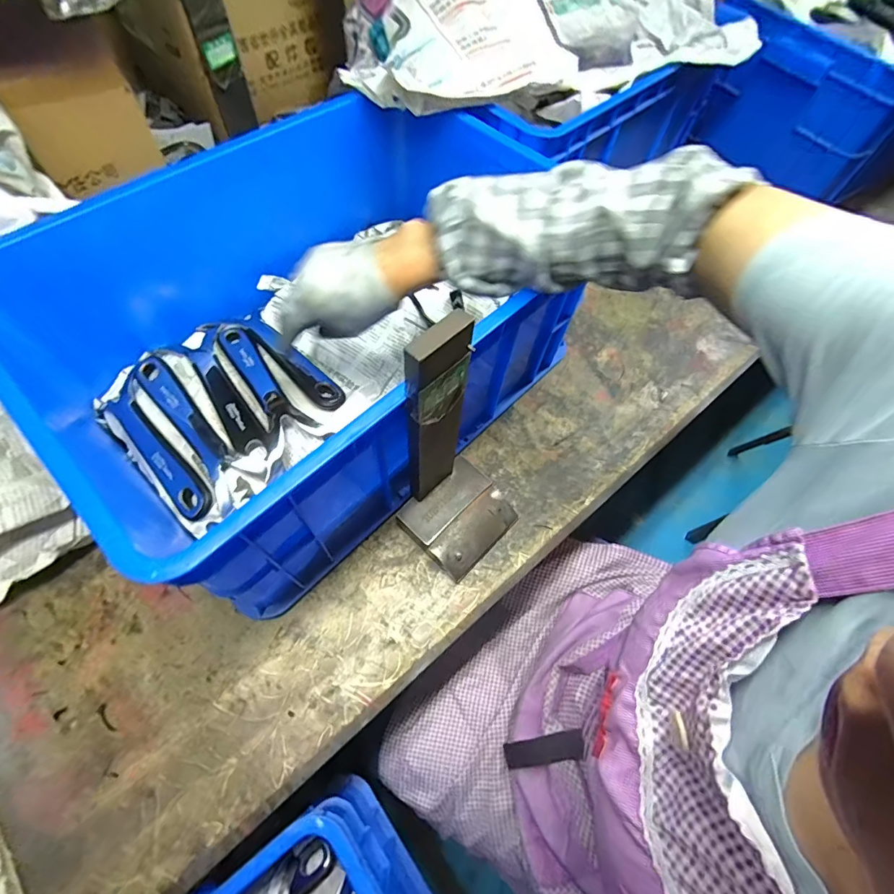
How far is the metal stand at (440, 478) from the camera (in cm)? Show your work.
Edge pixels: (416, 337), (466, 575)
True size ≈ 20.3 cm
Size in the image = √((466 − 416)² + (575 − 337)²) = 243 px
Focal length ≈ 440 px
Depth = focal length × true size ÷ size in the image = 440 × 20.3 ÷ 243 = 36.8 cm
